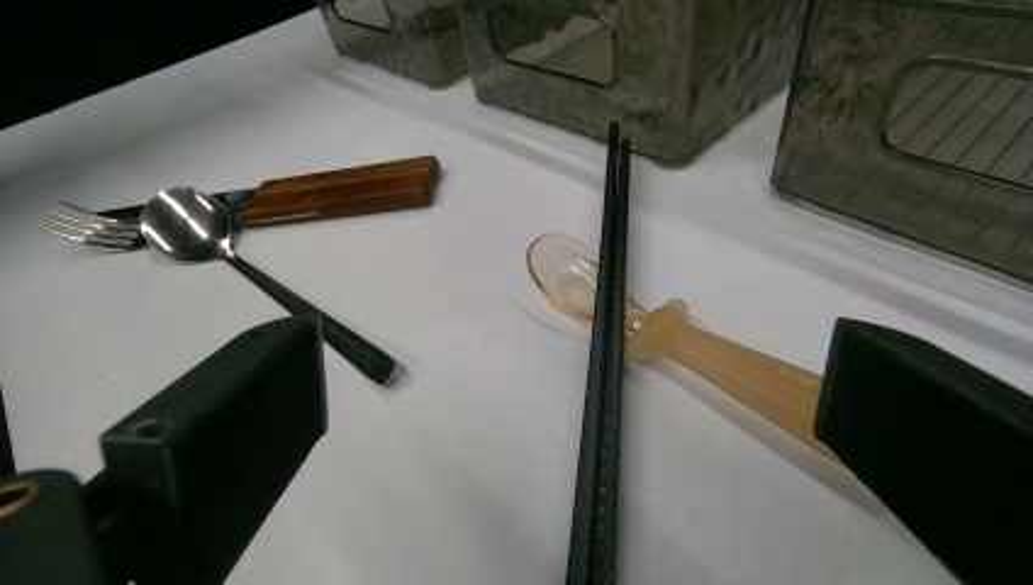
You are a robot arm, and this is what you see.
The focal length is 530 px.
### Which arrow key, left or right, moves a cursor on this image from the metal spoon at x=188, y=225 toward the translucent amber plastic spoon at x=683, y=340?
right

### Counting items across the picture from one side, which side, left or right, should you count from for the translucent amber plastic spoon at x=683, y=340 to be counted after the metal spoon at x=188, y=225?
left

